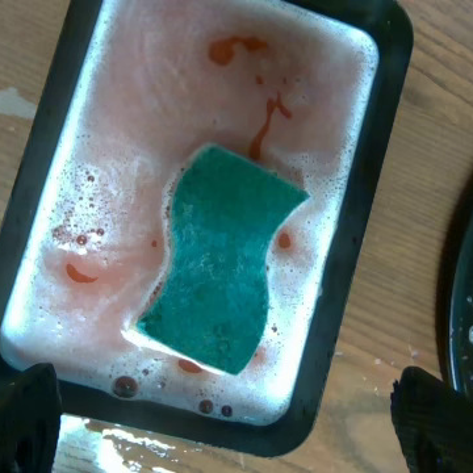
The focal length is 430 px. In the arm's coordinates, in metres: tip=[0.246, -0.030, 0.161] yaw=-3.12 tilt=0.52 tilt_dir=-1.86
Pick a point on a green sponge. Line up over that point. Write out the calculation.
Green sponge: pixel (224, 256)
Spot straight below the gripper: (180, 305)
Error right in the image: about 0.025 m
Error up in the image: about 0.027 m
Image right, in the arm's axes = (cos(yaw), sin(yaw)) = (cos(-3.12), sin(-3.12)) = (-1.000, -0.022)
Image up, in the arm's axes = (-sin(yaw), cos(yaw)) = (0.022, -1.000)
Move = error right * image right + error up * image up = 0.025 * (-1.000, -0.022) + 0.027 * (0.022, -1.000) = (-0.024, -0.028) m
Goal = tip + move = (0.246, -0.030) + (-0.024, -0.028) = (0.222, -0.058) m
Length of the move = sqrt((-0.024)^2 + (-0.028)^2) = 0.037 m
Lined up before moving (within 0.02 m)? 0.037 >= 0.02, so no
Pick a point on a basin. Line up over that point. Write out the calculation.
Basin: pixel (358, 197)
Spot straight below the gripper: (180, 305)
Error right in the image: about 0.111 m
Error up in the image: about 0.067 m
Image right, in the arm's axes = (cos(yaw), sin(yaw)) = (cos(-3.12), sin(-3.12)) = (-1.000, -0.022)
Image up, in the arm's axes = (-sin(yaw), cos(yaw)) = (0.022, -1.000)
Move = error right * image right + error up * image up = 0.111 * (-1.000, -0.022) + 0.067 * (0.022, -1.000) = (-0.110, -0.069) m
Goal = tip + move = (0.246, -0.030) + (-0.110, -0.069) = (0.136, -0.099) m
Length of the move = sqrt((-0.110)^2 + (-0.069)^2) = 0.130 m
Lined up before moving (within 0.02 m)? 0.130 >= 0.02, so no
